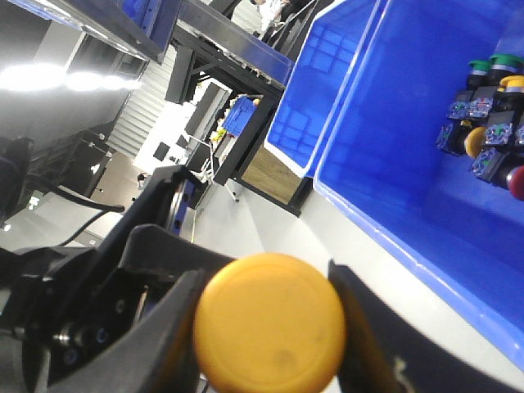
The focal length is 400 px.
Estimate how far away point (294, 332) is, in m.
0.09
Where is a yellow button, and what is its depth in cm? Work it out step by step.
Position in the image: (270, 325)
Edges: (195, 323), (344, 323)
Size in pixels = 344 - 195 = 149 px
Physical size ~ 3.4 cm
Depth = focal length * physical size / size in pixels = 400 * 3.4 / 149 = 9.1 cm
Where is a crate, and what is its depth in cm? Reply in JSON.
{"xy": [453, 228], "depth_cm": 49.4}
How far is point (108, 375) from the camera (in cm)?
6.7
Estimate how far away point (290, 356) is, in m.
0.09
